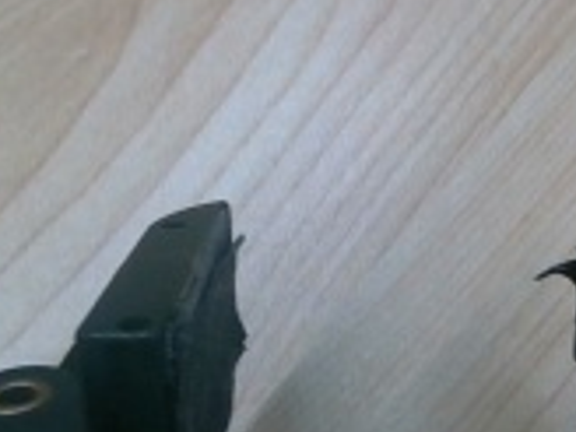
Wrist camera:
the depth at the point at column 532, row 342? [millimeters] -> 119
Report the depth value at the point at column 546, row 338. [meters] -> 0.119
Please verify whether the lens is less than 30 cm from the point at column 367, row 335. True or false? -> true
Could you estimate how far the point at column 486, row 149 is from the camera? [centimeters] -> 13.9
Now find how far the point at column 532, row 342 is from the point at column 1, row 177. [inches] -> 3.9
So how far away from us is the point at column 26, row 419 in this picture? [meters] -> 0.068
